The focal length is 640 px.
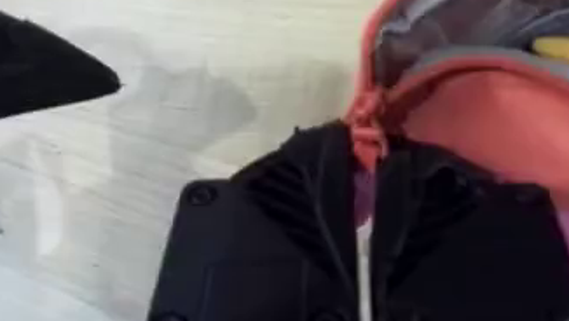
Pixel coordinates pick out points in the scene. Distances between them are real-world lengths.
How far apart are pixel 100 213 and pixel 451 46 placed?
21.4 cm

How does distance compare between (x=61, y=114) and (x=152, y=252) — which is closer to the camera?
(x=152, y=252)

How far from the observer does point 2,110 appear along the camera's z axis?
0.729 feet

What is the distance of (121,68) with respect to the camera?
0.35 m

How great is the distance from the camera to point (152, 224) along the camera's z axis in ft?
1.05

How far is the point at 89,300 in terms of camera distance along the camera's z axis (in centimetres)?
33.3

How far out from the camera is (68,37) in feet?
1.23

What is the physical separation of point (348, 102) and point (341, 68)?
1.6 centimetres

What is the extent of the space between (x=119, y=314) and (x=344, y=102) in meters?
0.15

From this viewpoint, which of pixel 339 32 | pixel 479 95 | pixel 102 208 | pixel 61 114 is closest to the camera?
pixel 479 95

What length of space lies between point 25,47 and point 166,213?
0.403 ft

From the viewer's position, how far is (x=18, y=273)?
0.36m

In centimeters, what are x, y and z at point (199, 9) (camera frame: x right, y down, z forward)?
(-4.3, -7.8, 33.0)

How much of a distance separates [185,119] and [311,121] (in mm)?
71

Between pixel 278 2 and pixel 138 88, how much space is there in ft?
0.29

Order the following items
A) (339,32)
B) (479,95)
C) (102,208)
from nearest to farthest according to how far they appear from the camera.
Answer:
(479,95), (339,32), (102,208)

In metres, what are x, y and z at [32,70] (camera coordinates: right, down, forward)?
(-0.081, -0.030, 0.217)

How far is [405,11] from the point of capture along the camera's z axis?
0.615ft

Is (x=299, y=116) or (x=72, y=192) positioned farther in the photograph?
(x=72, y=192)

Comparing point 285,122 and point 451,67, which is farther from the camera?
point 285,122

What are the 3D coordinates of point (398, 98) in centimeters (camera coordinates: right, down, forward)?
(3.5, -1.9, 19.4)

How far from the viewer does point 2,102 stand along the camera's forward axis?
0.22 meters

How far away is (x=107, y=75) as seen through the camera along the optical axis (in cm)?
22.9
